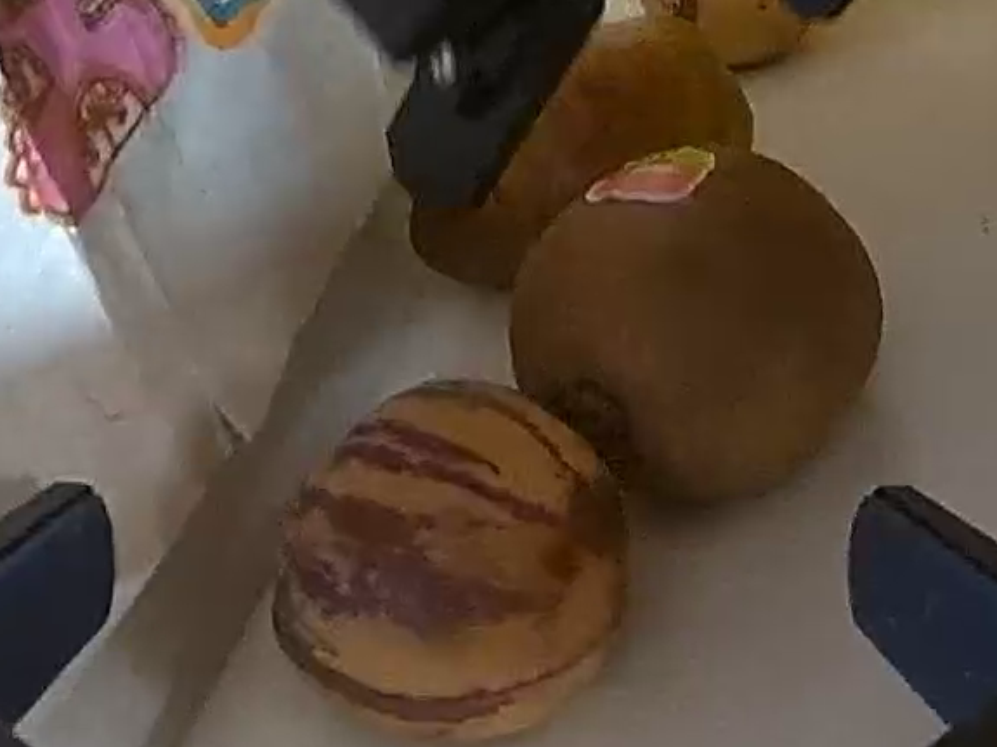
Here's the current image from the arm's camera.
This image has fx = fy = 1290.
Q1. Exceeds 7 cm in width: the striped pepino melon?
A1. no

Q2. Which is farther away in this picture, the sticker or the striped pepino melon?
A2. sticker

